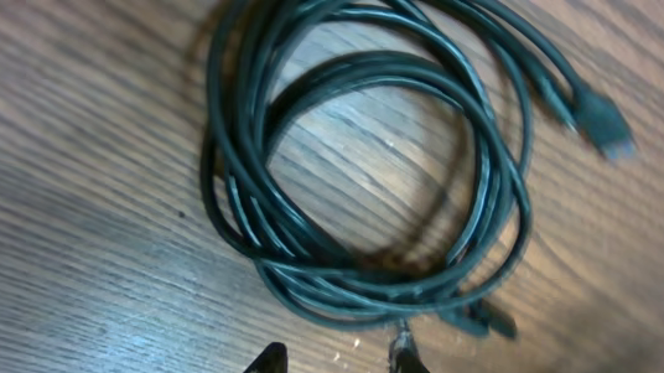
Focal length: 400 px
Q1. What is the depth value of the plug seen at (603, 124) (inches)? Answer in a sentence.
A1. The plug seen at (603, 124) is at a depth of 7.3 inches.

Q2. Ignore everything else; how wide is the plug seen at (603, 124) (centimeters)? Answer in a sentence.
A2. The real-world width of the plug seen at (603, 124) is close to 2.0 centimeters.

